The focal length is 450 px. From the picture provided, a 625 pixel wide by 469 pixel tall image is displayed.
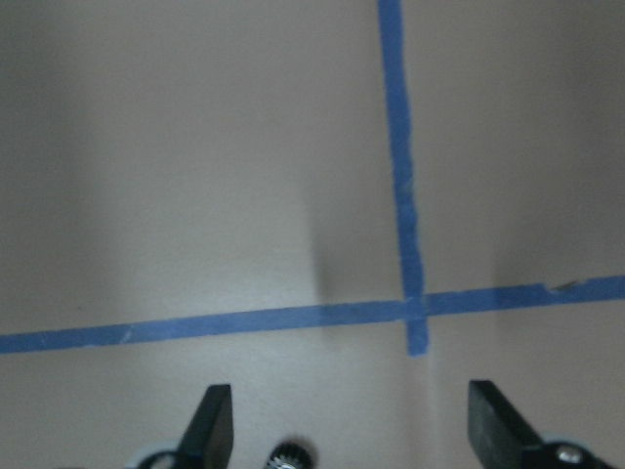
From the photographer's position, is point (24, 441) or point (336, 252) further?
point (24, 441)

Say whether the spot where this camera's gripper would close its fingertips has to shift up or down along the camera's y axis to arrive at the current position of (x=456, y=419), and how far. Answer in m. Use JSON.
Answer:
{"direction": "down", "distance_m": 0.026}

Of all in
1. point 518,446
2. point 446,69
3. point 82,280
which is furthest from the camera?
point 82,280

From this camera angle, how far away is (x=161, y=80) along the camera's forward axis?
0.212 metres

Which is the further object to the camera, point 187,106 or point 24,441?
point 24,441

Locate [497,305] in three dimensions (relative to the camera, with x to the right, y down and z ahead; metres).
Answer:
(0.080, 0.031, 0.198)

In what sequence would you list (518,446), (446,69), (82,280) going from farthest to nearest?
(82,280), (446,69), (518,446)

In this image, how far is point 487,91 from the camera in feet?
0.626

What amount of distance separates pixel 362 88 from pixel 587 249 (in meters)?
0.117

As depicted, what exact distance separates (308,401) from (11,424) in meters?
0.162

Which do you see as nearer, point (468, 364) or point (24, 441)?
point (468, 364)

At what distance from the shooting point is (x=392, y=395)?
208 millimetres

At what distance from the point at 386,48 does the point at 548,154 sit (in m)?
0.082

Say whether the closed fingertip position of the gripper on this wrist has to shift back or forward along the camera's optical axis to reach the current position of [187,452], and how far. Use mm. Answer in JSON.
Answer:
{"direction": "back", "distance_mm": 50}

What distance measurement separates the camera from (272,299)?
0.213 meters

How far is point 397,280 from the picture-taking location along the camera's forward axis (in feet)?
0.667

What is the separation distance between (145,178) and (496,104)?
0.162 metres

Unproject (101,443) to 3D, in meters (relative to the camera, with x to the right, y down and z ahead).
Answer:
(-0.110, 0.107, 0.233)

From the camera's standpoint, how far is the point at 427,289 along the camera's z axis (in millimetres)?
202

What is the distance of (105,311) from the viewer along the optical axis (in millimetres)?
226

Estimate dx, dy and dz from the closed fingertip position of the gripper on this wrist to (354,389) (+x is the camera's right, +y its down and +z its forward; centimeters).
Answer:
(0.7, 1.4, 5.1)

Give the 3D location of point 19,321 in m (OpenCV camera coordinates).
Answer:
(-0.153, 0.045, 0.234)

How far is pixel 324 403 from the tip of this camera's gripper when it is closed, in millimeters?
58

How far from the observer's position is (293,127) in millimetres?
204

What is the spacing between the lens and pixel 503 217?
0.638 ft

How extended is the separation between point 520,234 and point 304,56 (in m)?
0.122

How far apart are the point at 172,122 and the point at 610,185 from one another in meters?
0.193
